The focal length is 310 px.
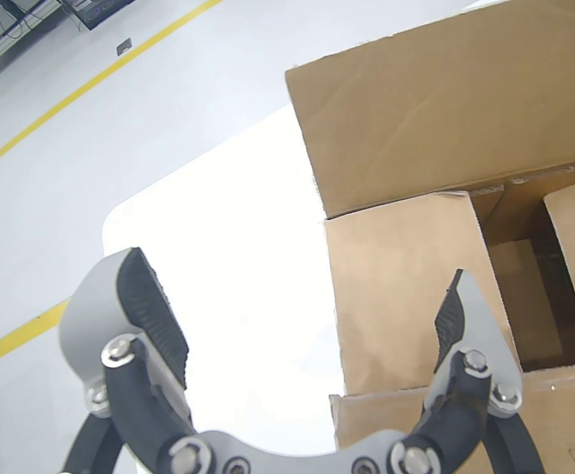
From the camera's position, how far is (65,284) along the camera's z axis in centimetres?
143.1

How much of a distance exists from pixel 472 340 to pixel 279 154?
40.4 cm

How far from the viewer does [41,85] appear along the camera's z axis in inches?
86.26

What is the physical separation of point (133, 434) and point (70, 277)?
66.76 inches

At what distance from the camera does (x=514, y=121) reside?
0.217 meters

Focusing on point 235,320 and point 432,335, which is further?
point 235,320

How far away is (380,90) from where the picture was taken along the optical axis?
0.223 meters

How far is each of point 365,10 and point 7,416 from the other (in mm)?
2482

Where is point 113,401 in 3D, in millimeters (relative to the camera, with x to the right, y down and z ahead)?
(-42, 40, 71)

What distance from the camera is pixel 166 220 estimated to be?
0.485 metres

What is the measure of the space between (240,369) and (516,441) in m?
0.348

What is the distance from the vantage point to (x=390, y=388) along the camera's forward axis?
21.0cm

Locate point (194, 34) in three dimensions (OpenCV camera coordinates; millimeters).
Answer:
(-536, -1162, 1806)

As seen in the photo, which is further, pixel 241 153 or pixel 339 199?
pixel 241 153

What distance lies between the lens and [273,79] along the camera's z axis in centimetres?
147.3

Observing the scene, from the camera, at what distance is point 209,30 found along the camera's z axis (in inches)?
69.86

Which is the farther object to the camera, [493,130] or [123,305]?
[493,130]
